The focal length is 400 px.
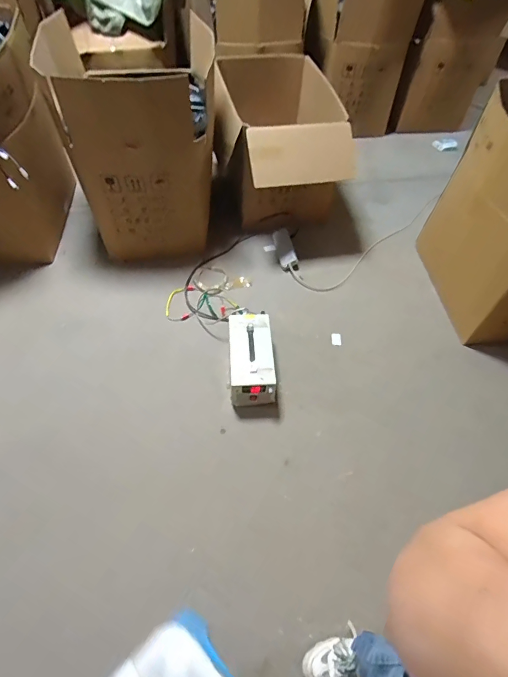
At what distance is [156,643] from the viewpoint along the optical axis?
80.0 centimetres

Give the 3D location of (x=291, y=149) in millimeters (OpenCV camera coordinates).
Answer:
(141, -708, 1498)

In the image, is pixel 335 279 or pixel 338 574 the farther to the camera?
pixel 335 279

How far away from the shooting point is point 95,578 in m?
1.464

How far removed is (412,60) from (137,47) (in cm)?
137.4

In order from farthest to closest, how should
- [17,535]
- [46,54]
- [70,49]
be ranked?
[17,535] → [70,49] → [46,54]

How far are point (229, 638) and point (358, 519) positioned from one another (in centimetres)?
51.1

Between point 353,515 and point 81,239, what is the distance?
152.7 cm

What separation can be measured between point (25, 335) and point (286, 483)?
1.319 meters

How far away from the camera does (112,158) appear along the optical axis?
137.9 centimetres

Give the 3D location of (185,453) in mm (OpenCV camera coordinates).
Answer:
(-226, 381, 1319)

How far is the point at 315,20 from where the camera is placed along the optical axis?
1806 millimetres

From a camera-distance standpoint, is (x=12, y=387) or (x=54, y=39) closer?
(x=54, y=39)

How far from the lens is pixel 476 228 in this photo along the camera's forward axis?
1313 millimetres

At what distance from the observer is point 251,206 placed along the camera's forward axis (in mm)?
1820

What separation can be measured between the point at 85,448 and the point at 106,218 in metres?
0.931

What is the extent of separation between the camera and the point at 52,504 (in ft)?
5.313

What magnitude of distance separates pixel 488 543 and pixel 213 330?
1.377m

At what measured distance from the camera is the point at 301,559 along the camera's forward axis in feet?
3.981

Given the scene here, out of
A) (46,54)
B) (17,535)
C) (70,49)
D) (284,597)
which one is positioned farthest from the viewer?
(17,535)

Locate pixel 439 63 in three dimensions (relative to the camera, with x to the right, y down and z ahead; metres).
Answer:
(1.021, -1.509, 2.183)

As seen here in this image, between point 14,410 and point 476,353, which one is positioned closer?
point 476,353

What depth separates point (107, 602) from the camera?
1.428 metres
